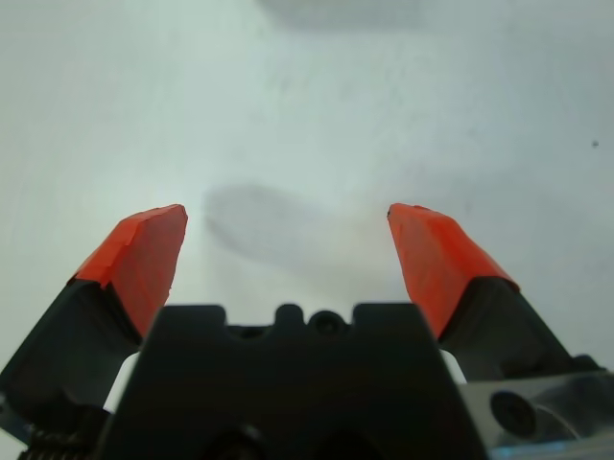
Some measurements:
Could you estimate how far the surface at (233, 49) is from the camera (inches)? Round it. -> 4 inches
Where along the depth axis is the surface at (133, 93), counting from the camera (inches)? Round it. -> 5 inches
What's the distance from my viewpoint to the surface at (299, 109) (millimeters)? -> 111 millimeters
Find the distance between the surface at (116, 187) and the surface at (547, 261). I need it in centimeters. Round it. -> 18 centimeters
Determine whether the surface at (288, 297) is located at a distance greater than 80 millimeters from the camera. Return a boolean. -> true
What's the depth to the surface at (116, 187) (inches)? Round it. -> 5 inches
